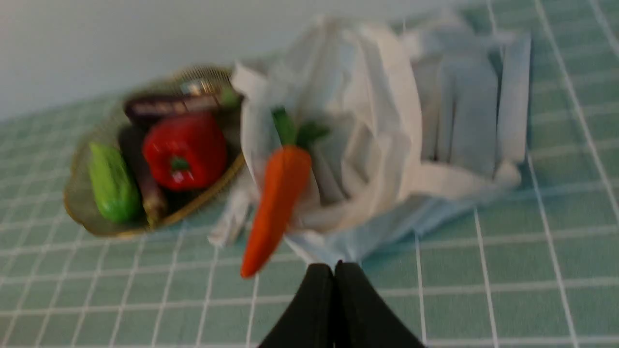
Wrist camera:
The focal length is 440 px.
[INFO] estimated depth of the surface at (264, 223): 32.8 cm
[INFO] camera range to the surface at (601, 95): 38.6 cm
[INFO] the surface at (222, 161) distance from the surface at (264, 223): 13.5 cm
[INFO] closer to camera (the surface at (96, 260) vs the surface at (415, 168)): the surface at (415, 168)
